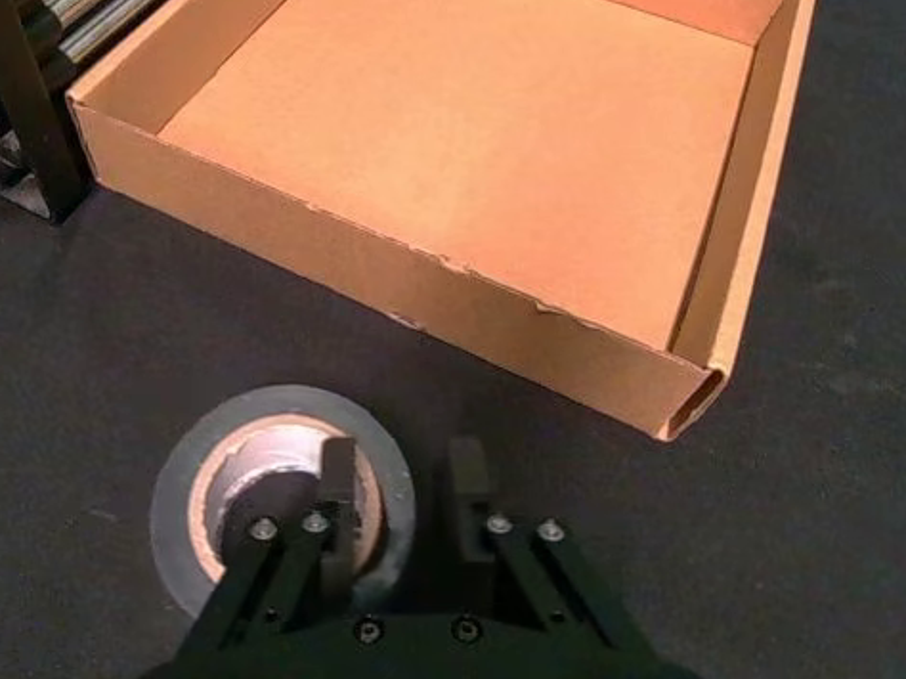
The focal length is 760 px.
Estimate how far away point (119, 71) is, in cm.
23.7
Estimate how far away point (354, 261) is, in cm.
21.5
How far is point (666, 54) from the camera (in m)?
0.31
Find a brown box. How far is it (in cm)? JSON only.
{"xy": [478, 100], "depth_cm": 28.9}
